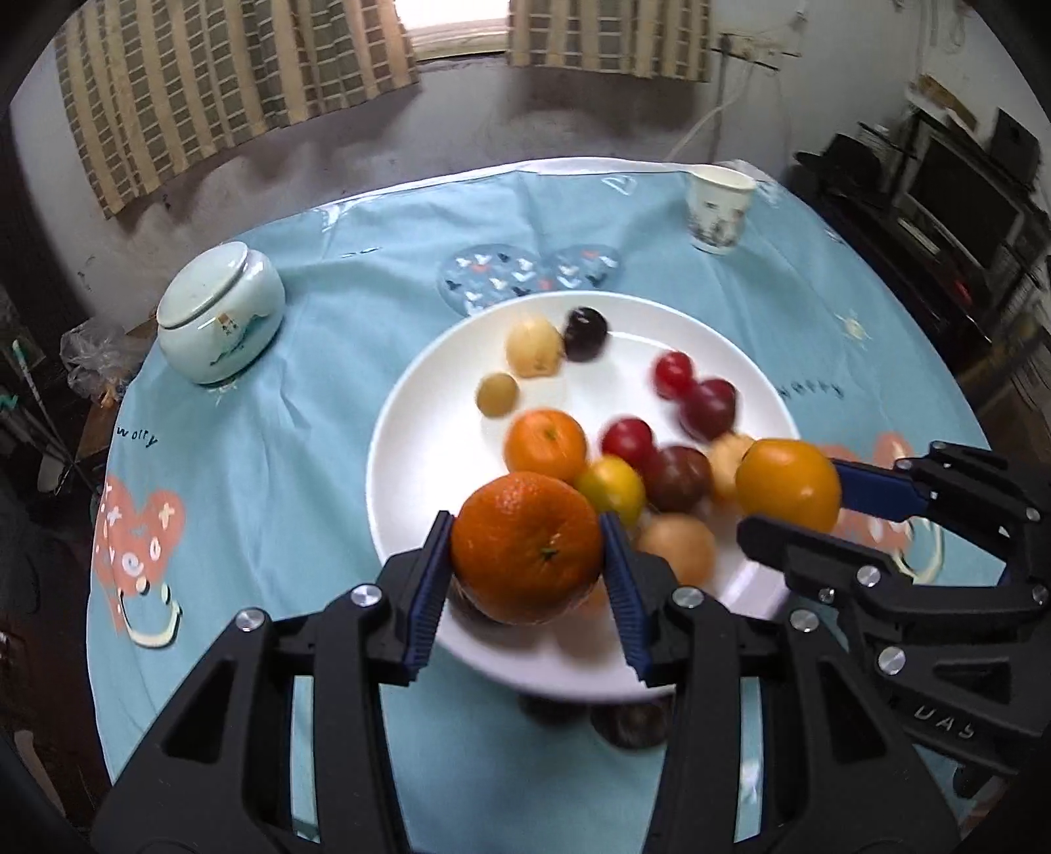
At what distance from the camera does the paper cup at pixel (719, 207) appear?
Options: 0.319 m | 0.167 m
0.319 m
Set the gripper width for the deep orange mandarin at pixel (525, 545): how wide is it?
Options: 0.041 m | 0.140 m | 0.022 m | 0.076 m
0.041 m
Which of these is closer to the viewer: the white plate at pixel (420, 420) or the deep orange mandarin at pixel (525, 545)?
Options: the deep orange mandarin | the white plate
the deep orange mandarin
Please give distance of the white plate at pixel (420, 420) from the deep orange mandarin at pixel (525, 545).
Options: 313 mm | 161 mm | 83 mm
161 mm
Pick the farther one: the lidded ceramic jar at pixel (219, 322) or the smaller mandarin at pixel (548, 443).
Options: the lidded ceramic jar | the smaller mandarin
the lidded ceramic jar
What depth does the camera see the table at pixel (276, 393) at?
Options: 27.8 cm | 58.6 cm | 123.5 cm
27.8 cm
